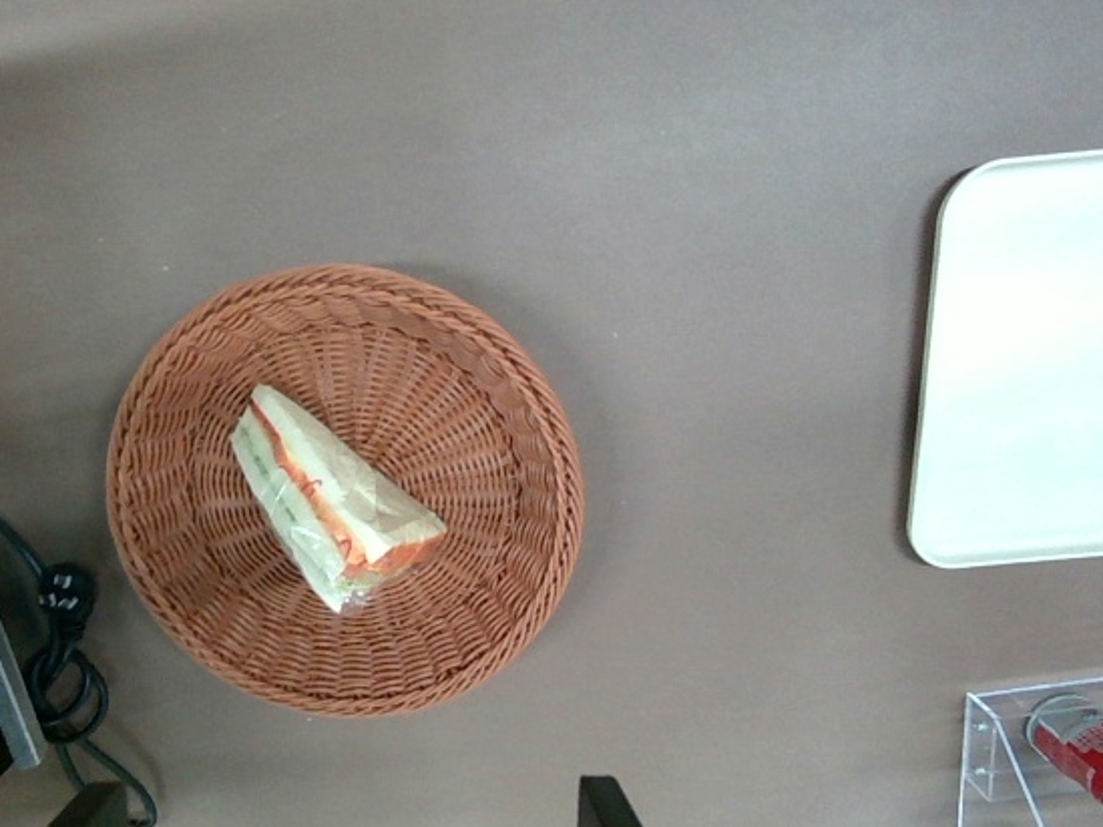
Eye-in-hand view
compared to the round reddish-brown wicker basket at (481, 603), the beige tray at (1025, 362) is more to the right in this shot.
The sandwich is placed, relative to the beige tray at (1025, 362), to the left in this shot.
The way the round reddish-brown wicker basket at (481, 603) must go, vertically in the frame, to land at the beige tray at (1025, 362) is up.
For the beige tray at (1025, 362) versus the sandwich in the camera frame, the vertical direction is up.
